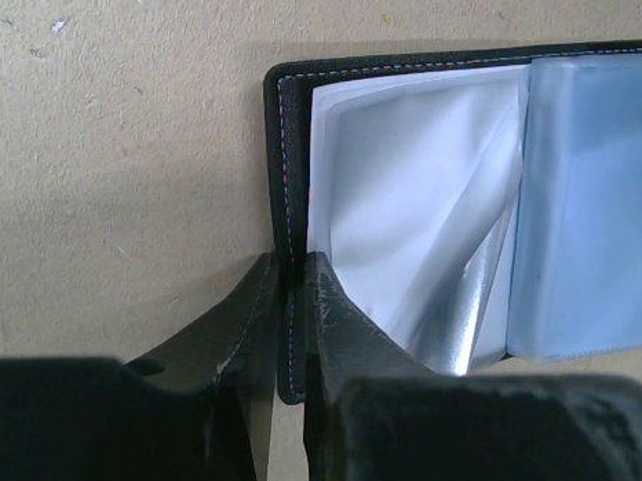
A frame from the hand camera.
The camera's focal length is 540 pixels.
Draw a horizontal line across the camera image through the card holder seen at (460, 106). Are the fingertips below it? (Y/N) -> Y
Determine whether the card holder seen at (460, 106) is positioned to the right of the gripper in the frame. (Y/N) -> Y
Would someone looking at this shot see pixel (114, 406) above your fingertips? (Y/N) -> N
